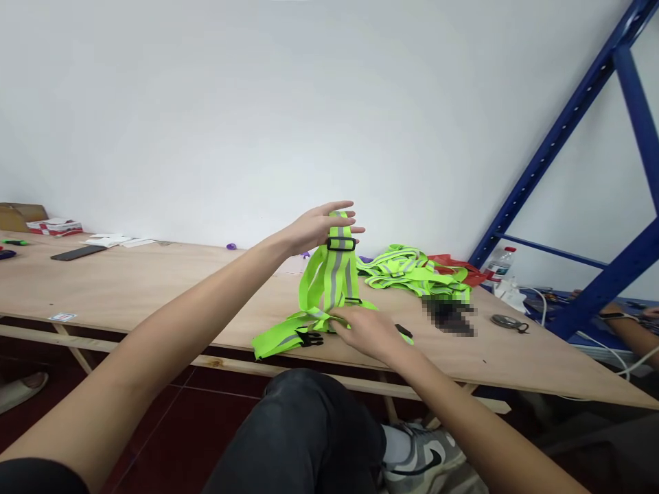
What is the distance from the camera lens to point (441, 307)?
671mm

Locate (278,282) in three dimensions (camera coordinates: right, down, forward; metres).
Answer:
(-0.170, 0.153, 0.682)

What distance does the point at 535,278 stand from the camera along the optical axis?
1.226 m

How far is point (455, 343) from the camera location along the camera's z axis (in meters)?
0.559

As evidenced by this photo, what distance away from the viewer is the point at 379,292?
75.6 cm

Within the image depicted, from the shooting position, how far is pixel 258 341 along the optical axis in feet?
1.173

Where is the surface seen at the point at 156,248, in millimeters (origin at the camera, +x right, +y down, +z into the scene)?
(-753, 9, 802)

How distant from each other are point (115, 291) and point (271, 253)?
592 mm

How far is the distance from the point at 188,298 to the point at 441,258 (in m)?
1.017

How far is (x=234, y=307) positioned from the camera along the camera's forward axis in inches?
9.11

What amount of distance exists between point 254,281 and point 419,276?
2.258ft

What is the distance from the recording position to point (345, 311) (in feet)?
1.181

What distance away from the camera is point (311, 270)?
390mm

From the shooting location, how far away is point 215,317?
0.688 feet

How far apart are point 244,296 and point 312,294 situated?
0.187 m

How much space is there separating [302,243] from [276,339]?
9.40 inches

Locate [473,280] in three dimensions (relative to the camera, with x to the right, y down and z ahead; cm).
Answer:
(54.4, 17.2, 95.1)
